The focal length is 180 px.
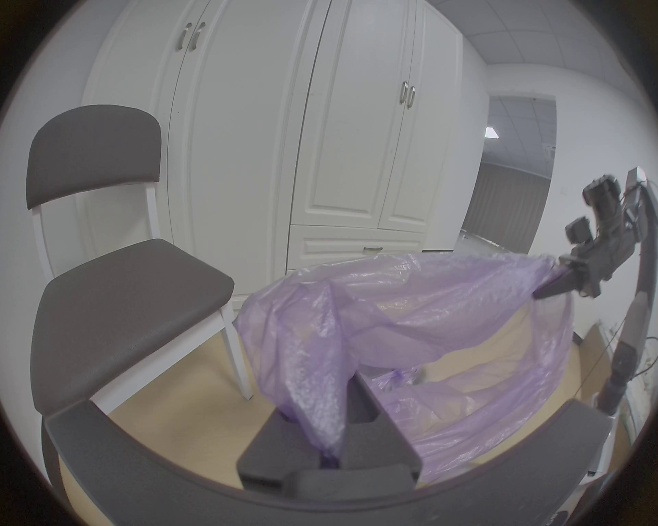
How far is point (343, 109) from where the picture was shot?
48.0 centimetres

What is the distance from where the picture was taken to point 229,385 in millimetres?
463

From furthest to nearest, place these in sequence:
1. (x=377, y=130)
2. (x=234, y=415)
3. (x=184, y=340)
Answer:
(x=377, y=130) → (x=234, y=415) → (x=184, y=340)

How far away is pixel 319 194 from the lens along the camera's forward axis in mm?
603

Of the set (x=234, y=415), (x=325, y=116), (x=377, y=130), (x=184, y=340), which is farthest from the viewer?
(x=377, y=130)

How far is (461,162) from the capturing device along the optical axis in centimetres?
153.5

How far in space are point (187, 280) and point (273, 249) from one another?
387mm

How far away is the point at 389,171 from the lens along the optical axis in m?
0.667

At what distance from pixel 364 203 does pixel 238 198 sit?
47.1 centimetres

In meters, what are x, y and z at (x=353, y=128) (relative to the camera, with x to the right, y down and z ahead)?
(0.085, -0.474, 0.527)

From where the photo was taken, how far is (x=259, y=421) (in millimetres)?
390

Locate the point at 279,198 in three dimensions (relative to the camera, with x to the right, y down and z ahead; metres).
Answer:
(-0.161, -0.215, 0.553)

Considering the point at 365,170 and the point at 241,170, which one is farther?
the point at 365,170

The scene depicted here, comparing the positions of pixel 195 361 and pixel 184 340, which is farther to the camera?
pixel 195 361

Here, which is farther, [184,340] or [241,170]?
[241,170]

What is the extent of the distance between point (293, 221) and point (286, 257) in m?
0.142

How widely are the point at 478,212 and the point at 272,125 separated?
21.666 feet

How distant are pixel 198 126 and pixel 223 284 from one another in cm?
46.7

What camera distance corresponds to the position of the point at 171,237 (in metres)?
0.452

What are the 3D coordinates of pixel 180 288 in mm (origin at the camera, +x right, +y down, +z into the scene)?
(-236, 39, 231)

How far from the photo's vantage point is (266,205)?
54.6cm

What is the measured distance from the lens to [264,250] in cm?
61.5

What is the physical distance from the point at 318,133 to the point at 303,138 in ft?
0.172
